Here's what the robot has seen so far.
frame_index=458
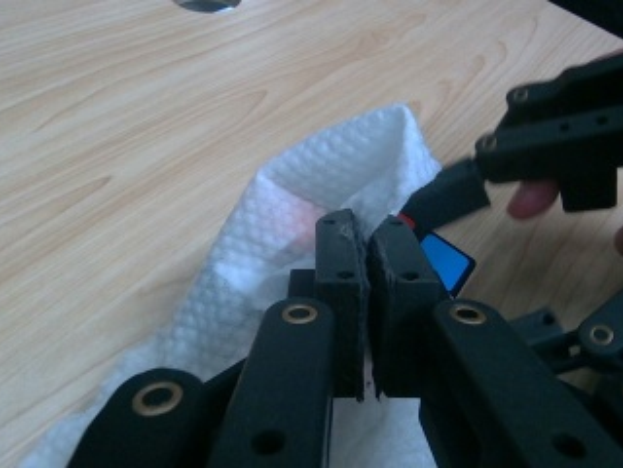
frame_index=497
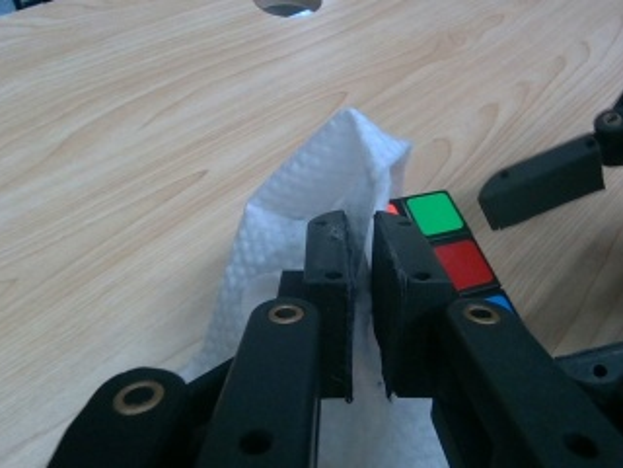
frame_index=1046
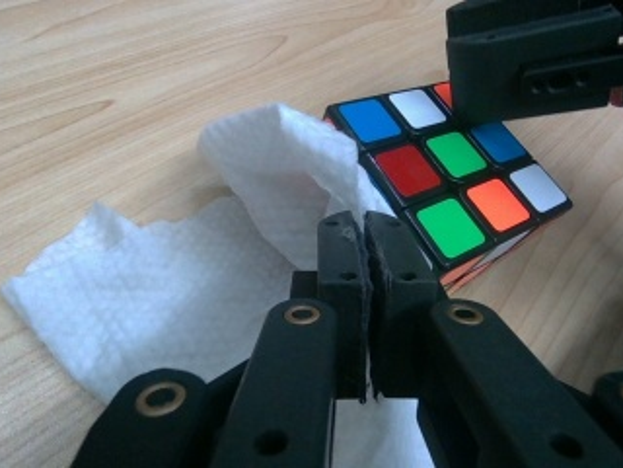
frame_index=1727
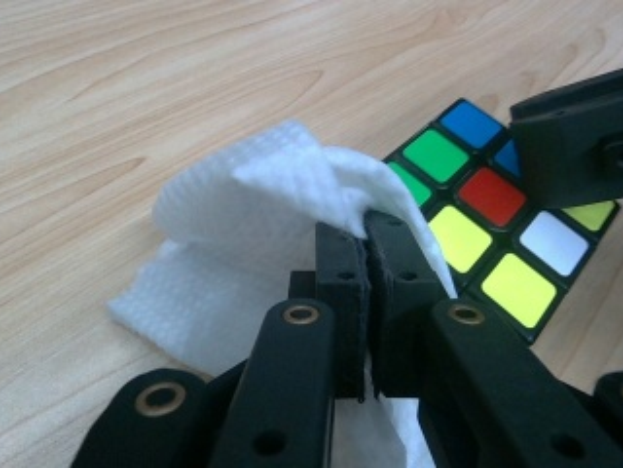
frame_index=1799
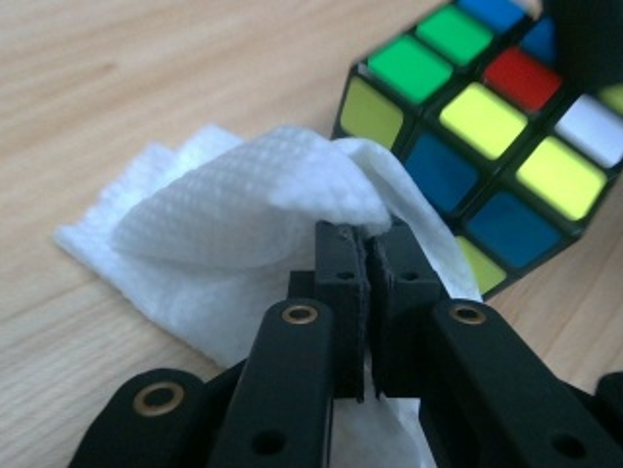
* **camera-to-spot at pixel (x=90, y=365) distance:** 105 mm
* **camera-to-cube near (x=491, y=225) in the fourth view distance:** 107 mm
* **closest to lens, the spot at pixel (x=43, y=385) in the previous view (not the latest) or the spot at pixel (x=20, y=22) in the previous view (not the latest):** the spot at pixel (x=43, y=385) in the previous view (not the latest)
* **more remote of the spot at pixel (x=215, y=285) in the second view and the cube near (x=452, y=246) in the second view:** the spot at pixel (x=215, y=285) in the second view
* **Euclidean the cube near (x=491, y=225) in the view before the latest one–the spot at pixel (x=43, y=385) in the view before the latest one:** 136 mm
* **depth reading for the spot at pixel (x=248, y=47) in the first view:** 263 mm
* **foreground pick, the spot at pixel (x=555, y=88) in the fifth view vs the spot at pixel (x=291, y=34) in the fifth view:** the spot at pixel (x=555, y=88) in the fifth view
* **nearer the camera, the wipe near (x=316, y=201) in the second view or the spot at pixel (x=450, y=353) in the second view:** the spot at pixel (x=450, y=353) in the second view
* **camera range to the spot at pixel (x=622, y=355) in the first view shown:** 88 mm
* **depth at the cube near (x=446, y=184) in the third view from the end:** 121 mm
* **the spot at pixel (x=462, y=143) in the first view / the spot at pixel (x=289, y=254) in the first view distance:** 155 mm
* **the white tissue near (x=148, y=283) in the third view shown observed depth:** 135 mm
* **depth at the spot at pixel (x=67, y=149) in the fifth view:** 133 mm
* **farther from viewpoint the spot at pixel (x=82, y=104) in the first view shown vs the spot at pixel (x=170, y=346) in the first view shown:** the spot at pixel (x=82, y=104) in the first view shown
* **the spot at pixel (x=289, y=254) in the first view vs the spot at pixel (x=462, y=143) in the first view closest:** the spot at pixel (x=289, y=254) in the first view
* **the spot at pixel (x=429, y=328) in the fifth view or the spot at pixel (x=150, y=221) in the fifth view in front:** the spot at pixel (x=429, y=328) in the fifth view
